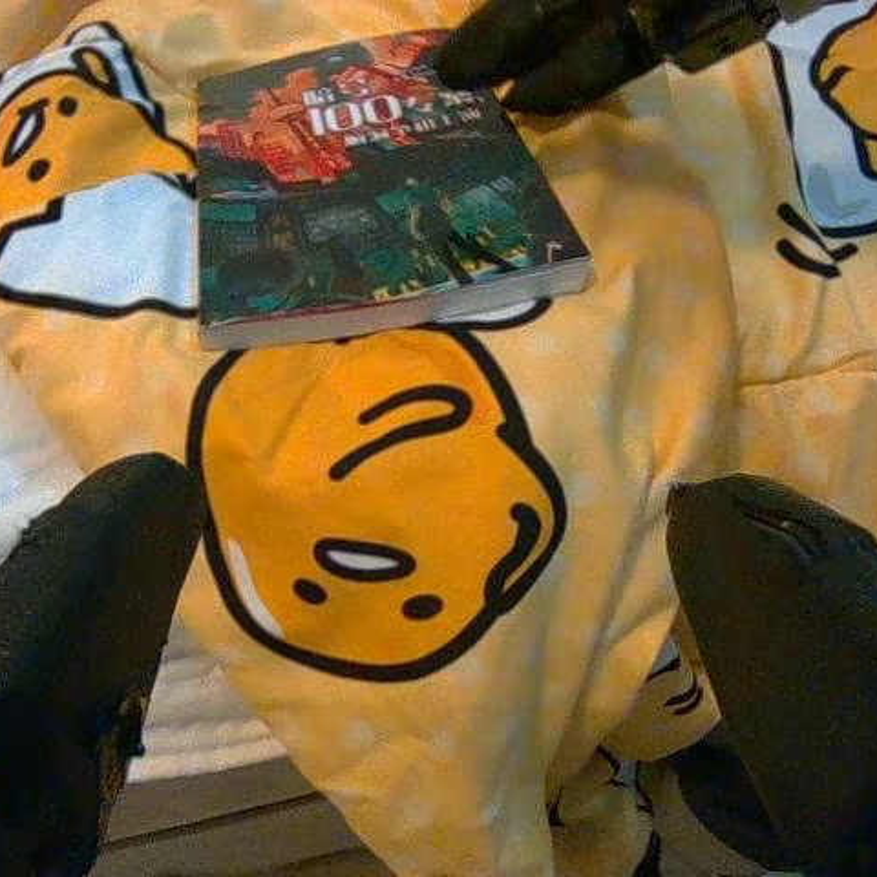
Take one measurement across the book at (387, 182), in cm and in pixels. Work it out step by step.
True span ~ 13.6 cm
Edges: (200, 215), (529, 157)
Span in the image = sqrt((529 - 200)**2 + (215 - 157)**2) = 334 px
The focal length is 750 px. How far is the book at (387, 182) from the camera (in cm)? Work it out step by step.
Distance from the camera = focal length * true span / span in the image = 750 * 13.6 / 334 = 30.5 cm
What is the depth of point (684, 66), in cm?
28.5
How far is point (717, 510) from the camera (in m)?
0.09
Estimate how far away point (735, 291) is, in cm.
31.3
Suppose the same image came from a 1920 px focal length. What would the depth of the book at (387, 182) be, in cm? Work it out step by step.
Distance from the camera = focal length * true span / span in the image = 1920 * 13.6 / 334 = 78.2 cm
